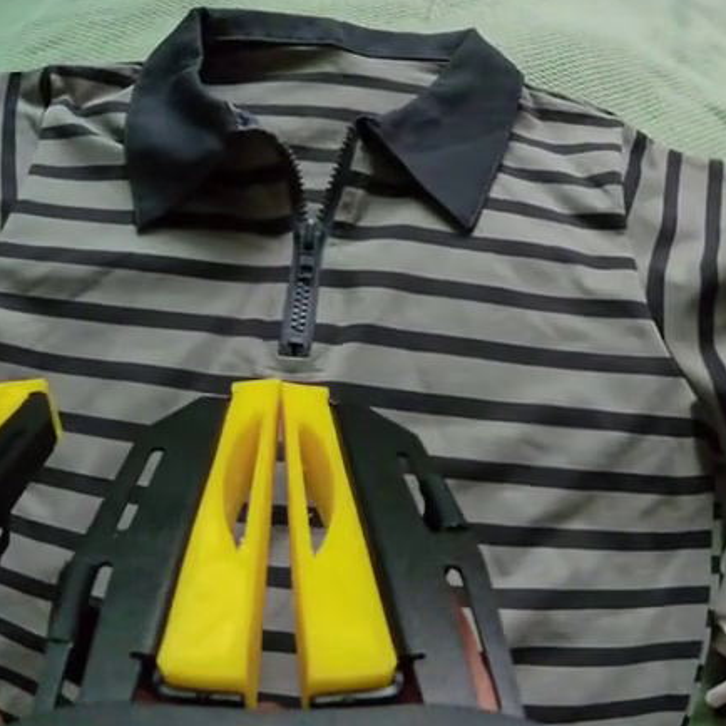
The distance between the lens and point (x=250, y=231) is 12.6 inches.
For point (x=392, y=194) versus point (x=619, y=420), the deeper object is point (x=392, y=194).
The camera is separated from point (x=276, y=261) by 12.5 inches.
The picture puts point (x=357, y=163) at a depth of 12.8 inches.
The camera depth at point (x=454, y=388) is 11.8 inches.
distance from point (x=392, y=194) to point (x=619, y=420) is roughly 8.8 inches
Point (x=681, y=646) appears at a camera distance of 10.0 inches.
